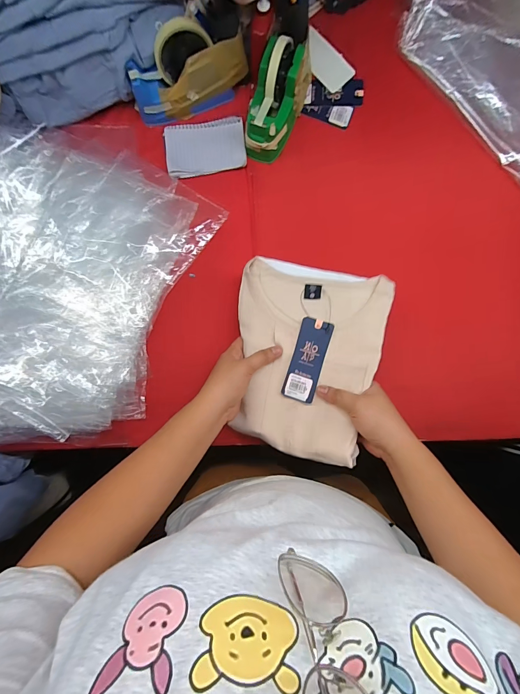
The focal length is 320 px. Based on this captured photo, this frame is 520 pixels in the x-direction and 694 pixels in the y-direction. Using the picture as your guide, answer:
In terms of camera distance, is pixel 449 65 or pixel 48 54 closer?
pixel 48 54

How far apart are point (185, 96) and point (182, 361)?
0.428 metres

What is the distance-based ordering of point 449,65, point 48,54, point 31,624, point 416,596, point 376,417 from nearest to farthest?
point 416,596 → point 31,624 → point 376,417 → point 48,54 → point 449,65

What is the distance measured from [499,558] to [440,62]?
2.290 feet

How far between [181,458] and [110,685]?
0.744 feet

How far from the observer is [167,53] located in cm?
46.8

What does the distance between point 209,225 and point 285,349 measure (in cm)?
21.7

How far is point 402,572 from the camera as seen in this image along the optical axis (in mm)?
226

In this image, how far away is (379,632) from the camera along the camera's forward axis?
18.9 centimetres

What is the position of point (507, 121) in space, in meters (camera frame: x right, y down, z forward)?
(0.403, -0.367, 0.517)

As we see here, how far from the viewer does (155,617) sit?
0.188 m

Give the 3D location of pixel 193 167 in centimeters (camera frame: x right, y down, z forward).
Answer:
(-11.4, -30.7, 54.3)

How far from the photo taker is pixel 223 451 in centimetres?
72.9

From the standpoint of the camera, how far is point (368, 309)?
45.4 centimetres

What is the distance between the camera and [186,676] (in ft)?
0.537

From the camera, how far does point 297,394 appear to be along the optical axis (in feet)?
1.525

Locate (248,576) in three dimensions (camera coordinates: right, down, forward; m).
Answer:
(-0.008, 0.157, 0.218)

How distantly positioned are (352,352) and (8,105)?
0.643 m

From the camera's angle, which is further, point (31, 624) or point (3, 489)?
point (3, 489)

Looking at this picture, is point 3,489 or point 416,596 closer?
point 416,596

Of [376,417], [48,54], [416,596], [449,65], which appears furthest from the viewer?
[449,65]

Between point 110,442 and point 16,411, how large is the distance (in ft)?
0.477

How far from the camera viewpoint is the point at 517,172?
0.527m
